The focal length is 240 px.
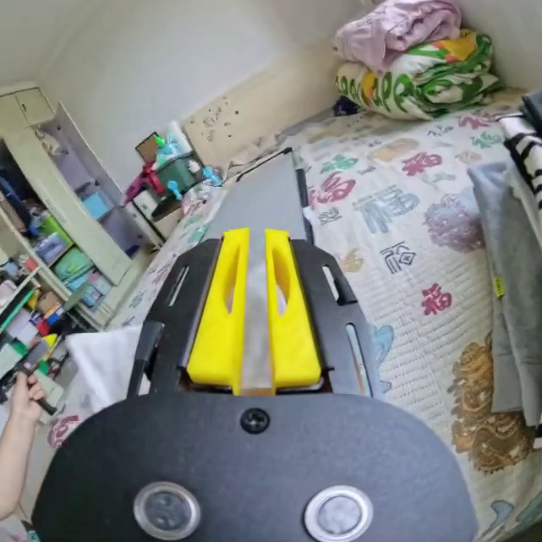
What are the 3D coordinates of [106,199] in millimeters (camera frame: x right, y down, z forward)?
(-4826, -1994, 5831)

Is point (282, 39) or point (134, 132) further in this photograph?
point (134, 132)

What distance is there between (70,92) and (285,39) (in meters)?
5.725

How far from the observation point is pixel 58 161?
15.372ft

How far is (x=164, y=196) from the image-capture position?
16.600 ft

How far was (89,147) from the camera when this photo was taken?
481.2 cm

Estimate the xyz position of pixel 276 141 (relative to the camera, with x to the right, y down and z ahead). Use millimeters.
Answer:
(134, -2406, 4074)

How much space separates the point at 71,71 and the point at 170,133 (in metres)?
3.677

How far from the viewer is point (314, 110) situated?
426.0 cm

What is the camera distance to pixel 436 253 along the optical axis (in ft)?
2.893

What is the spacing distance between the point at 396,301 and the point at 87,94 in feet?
24.720

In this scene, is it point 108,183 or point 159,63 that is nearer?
point 159,63

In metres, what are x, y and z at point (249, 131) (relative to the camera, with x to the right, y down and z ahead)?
(-0.456, -3.019, 4.642)

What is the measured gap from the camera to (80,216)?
16.383ft

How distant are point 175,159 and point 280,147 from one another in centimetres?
243.6

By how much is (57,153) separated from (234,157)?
5.403m

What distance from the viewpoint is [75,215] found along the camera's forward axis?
4.854 m

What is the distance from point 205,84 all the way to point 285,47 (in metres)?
1.886

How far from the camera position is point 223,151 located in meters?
4.946

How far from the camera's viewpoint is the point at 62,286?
438.8cm
